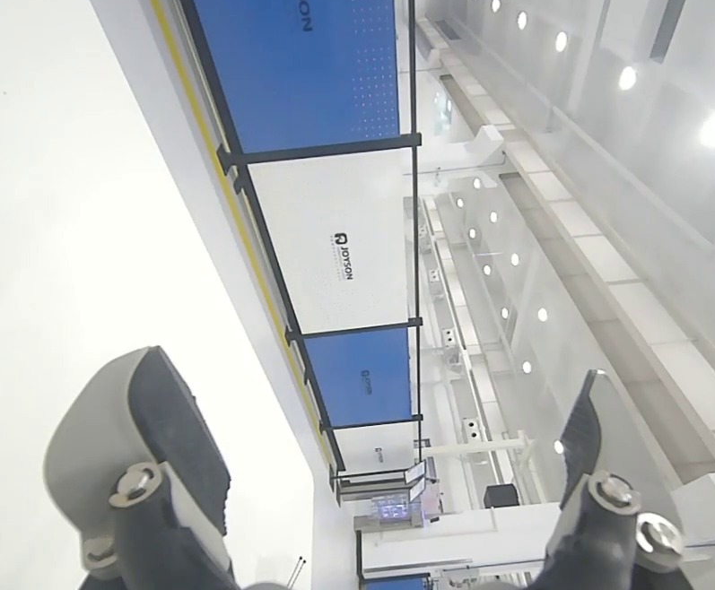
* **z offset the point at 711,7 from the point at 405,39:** 1.38 meters
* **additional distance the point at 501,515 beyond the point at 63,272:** 3.52 meters
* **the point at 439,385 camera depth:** 6.06 meters
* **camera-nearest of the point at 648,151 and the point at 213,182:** the point at 213,182
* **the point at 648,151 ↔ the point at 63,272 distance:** 5.61 meters
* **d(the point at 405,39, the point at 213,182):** 1.27 meters
